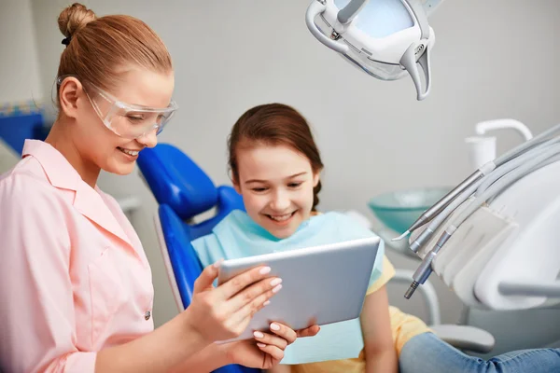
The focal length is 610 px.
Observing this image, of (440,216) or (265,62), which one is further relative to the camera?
(265,62)

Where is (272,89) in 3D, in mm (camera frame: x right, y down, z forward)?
(-33, -402, 2527)

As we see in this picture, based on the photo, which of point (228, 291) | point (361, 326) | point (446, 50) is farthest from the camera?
point (446, 50)

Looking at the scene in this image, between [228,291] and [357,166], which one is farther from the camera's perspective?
[357,166]

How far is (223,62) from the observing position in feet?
8.33

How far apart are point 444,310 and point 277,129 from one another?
1.41 meters

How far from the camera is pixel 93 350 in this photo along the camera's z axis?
1066mm

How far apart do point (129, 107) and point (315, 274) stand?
45cm

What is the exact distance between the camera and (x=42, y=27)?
2.50 meters

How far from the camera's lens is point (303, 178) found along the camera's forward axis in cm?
155

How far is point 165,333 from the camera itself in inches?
38.9

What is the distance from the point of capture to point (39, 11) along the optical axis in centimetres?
250

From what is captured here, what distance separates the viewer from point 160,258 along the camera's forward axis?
273 centimetres

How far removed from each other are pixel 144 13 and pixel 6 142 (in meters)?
0.83

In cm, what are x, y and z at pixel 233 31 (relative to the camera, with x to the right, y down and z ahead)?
(-19, -64, 251)

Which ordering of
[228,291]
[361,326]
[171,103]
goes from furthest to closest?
[361,326] → [171,103] → [228,291]

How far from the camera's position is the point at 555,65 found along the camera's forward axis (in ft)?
7.58

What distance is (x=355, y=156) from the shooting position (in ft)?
8.25

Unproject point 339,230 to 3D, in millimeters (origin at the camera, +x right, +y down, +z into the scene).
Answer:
(162, 121, 1658)

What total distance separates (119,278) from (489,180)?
0.67 metres

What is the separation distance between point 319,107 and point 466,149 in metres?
0.61

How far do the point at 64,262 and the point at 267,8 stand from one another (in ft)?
5.68

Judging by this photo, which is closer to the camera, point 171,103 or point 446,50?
point 171,103
